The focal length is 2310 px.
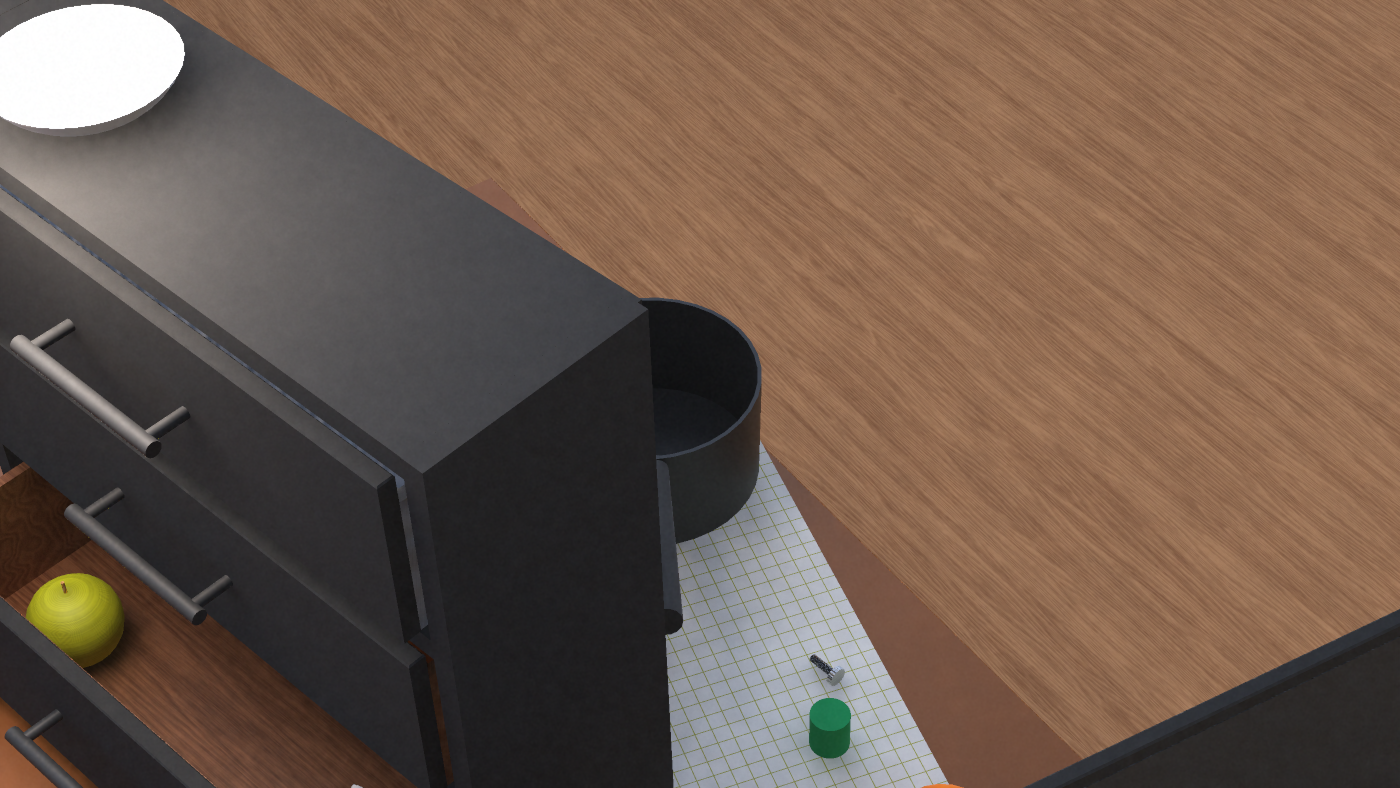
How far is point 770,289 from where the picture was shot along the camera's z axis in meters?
3.000

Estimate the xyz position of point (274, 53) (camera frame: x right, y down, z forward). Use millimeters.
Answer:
(-626, -501, 3392)

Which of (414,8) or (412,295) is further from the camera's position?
(414,8)

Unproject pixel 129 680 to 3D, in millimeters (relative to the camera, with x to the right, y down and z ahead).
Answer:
(-394, 198, 1593)

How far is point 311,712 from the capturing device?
156.9 cm

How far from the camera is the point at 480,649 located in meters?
1.256

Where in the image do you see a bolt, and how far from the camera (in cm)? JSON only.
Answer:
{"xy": [831, 672], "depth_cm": 159.1}

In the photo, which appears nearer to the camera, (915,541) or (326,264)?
(326,264)

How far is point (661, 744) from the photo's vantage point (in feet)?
4.838

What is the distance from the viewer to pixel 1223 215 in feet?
10.116

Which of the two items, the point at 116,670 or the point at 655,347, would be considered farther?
the point at 655,347

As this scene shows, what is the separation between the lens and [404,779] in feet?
5.013

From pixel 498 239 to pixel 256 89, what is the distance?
206mm

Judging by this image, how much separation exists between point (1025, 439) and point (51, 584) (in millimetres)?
1480

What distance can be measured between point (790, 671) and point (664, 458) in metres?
0.173

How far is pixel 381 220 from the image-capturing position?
1.275m

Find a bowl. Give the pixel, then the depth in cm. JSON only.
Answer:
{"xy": [86, 69], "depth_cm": 137.3}

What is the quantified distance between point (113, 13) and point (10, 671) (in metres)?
0.449

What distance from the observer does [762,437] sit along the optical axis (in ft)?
9.218
